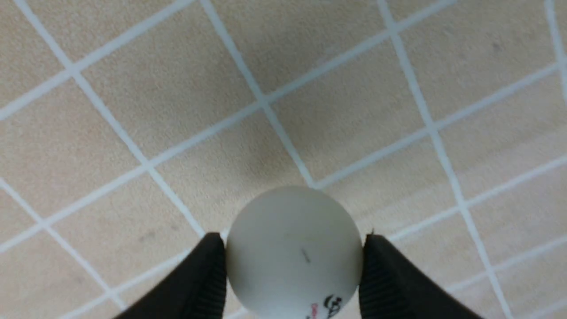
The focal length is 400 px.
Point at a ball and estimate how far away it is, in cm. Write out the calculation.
Location: (294, 240)
Edges: (226, 252), (362, 252)
Size in the image = 362 - 226 = 136 px
Real size: about 3.6 cm
Depth = focal length * real size / size in the image = 400 * 3.6 / 136 = 10.6 cm
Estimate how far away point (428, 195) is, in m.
0.157
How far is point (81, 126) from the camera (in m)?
0.136
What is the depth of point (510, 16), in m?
0.130
